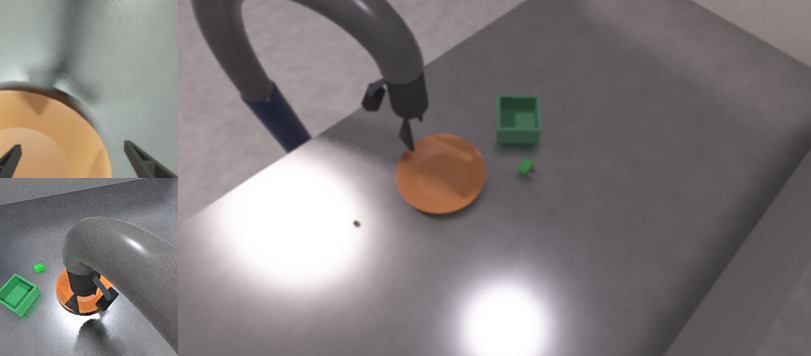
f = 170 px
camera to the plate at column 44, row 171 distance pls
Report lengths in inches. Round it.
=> 7 inches
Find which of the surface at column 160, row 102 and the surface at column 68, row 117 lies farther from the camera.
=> The surface at column 160, row 102
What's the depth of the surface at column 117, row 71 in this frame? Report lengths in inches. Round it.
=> 7 inches
